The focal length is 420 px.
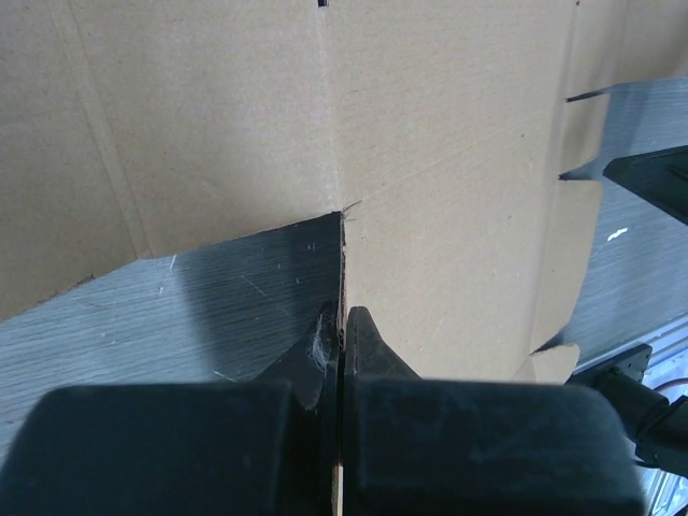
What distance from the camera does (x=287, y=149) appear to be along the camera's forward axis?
20.0 centimetres

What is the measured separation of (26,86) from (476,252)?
277mm

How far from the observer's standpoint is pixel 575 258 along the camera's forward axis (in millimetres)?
393

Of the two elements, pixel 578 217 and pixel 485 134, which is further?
pixel 578 217

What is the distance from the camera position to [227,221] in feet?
0.645

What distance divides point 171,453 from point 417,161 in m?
0.246

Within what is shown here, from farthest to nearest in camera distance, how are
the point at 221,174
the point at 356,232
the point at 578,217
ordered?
1. the point at 578,217
2. the point at 356,232
3. the point at 221,174

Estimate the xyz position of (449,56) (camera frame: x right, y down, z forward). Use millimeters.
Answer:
(61, -118, 243)

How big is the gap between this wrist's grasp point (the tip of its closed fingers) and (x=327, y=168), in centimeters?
9.3

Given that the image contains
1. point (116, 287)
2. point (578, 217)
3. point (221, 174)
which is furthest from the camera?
point (578, 217)

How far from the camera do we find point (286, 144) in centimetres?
19.9

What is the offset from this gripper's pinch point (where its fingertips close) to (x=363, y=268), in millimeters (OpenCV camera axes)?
(14, -12, 116)

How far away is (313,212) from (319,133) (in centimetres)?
3.9

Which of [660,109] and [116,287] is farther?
[660,109]

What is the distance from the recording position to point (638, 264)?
467 mm

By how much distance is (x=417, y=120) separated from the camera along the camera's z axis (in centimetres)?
24.8

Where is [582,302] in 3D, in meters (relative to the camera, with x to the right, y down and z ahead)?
(0.247, 0.044, 0.435)

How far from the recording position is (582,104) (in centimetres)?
32.1

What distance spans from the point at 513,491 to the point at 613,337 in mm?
566

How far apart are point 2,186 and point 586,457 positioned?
189 millimetres

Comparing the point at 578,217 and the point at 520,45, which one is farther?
the point at 578,217

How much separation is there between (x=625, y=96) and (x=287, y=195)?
12.62 inches

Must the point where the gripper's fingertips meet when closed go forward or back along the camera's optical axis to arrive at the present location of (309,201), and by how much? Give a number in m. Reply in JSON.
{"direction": "forward", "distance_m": 0.066}

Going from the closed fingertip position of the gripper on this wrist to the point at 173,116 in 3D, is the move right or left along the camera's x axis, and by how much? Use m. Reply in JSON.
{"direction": "left", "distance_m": 0.067}

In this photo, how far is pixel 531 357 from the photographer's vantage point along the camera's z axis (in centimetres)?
41.3

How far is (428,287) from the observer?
30.3cm

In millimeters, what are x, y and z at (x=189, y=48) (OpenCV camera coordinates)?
(-61, -83, 164)
